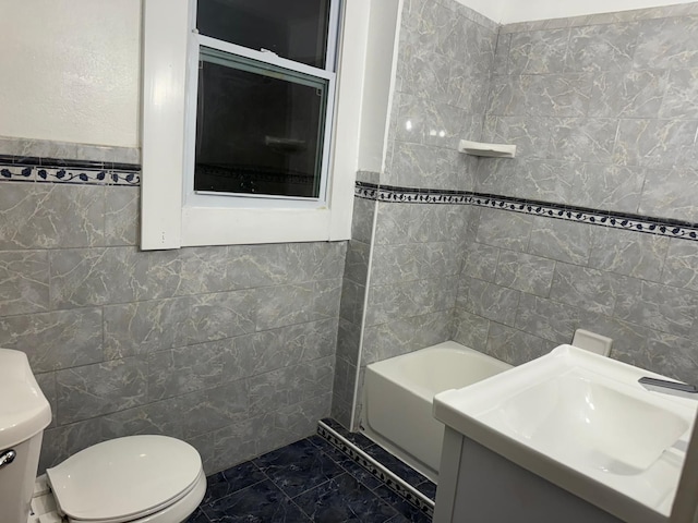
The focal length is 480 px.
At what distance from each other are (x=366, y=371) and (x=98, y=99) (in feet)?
5.32

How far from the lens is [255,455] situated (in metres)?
2.21

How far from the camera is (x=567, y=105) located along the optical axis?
89.8 inches

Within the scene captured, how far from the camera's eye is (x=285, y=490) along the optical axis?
6.64 ft

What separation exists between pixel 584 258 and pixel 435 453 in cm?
115

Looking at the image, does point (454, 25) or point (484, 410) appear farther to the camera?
point (454, 25)

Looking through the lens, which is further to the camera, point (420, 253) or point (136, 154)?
point (420, 253)

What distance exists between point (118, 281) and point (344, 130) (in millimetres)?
1158

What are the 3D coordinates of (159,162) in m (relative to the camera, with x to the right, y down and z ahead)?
(-0.65, -0.34, 1.62)

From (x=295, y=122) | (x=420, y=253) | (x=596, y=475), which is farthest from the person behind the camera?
(x=420, y=253)

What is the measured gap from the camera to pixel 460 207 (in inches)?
104

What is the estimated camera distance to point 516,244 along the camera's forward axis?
252 cm

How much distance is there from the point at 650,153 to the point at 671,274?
0.52m

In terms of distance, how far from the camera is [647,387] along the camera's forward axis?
1.38m

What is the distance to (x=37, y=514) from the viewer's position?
1.25m

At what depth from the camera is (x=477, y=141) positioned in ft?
8.58

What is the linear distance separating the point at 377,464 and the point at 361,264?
3.03 feet

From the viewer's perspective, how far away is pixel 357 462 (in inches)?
88.8

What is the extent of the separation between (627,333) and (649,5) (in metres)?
1.43

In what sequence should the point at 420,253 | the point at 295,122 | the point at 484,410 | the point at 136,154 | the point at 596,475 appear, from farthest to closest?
the point at 420,253 → the point at 295,122 → the point at 136,154 → the point at 484,410 → the point at 596,475

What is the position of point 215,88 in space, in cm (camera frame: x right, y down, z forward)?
(-50, -65, 179)

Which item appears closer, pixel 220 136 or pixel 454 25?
pixel 220 136

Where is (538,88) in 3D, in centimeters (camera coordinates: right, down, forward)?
(95, -87, 238)
